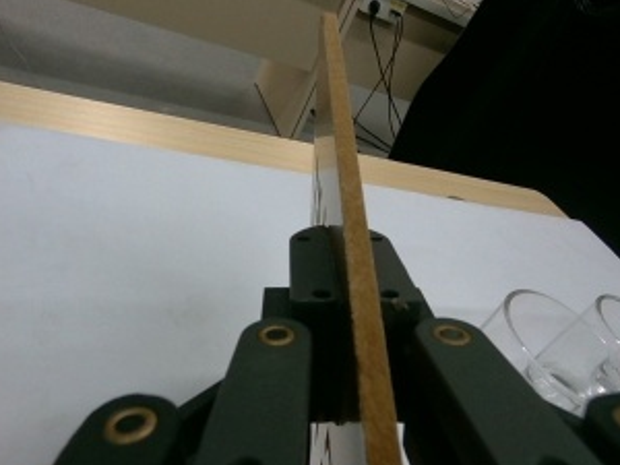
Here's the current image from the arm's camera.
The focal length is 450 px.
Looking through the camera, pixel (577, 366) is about 0.270m away.
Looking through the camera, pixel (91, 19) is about 2.070m away.
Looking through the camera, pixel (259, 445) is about 0.050m away.
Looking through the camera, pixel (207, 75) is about 2.152m away.
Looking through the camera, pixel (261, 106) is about 2.139m away.
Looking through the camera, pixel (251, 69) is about 2.422m away.
